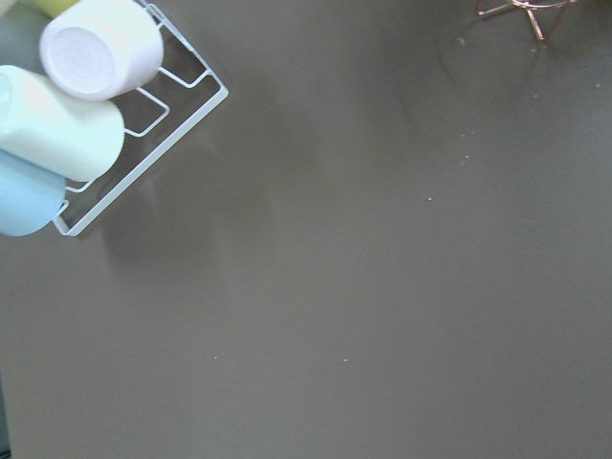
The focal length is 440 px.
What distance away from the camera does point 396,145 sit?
401 mm

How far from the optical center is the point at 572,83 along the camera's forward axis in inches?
14.72

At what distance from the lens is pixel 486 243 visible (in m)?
0.377

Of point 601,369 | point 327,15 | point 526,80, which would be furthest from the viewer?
point 327,15

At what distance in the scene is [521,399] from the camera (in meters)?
0.360

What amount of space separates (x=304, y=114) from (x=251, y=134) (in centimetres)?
5.5

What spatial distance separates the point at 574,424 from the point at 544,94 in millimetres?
271

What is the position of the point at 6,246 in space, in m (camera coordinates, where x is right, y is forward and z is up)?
(-0.328, 0.484, -0.015)

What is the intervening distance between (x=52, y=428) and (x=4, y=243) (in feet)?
0.670

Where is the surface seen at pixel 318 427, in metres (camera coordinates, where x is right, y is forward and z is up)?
(0.011, 0.393, -0.173)

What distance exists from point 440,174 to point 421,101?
0.069 meters

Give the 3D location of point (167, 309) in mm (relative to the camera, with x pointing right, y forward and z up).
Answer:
(-136, 435, -76)

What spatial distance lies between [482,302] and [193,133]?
0.314 m

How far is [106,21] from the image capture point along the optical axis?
29.9 cm

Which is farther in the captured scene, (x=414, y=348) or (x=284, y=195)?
(x=284, y=195)

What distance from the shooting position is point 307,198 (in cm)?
41.5

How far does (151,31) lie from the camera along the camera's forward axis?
347 mm

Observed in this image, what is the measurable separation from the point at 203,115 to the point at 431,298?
0.280 metres

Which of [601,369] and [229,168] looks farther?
[229,168]

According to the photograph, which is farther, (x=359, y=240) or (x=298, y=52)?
(x=298, y=52)

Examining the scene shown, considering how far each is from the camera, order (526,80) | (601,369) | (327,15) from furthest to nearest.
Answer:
(327,15) > (526,80) > (601,369)

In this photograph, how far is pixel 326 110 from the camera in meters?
0.418

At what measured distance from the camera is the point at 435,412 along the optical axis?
37.3 cm
